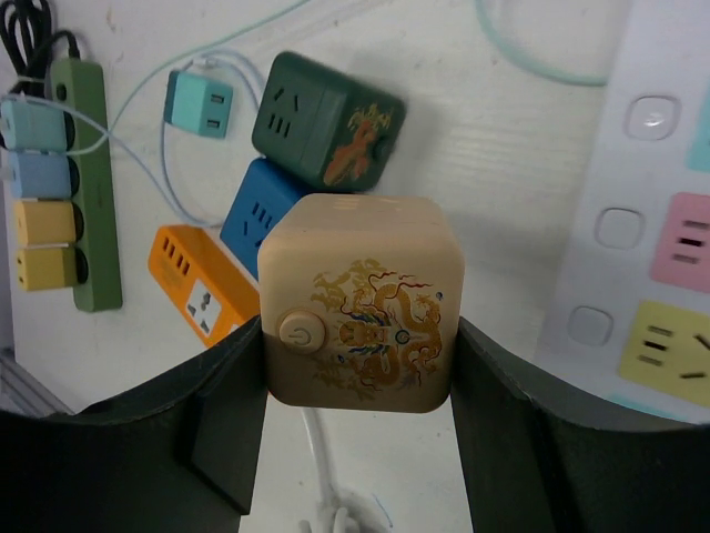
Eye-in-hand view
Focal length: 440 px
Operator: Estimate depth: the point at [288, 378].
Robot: That's 124mm.
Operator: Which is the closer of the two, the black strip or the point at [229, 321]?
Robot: I don't see the black strip anywhere in the frame.
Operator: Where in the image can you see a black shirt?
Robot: I can't spot any black shirt.
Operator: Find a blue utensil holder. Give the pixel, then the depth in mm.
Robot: No blue utensil holder in view, so I can't say.
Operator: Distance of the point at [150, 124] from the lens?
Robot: The depth is 390mm.
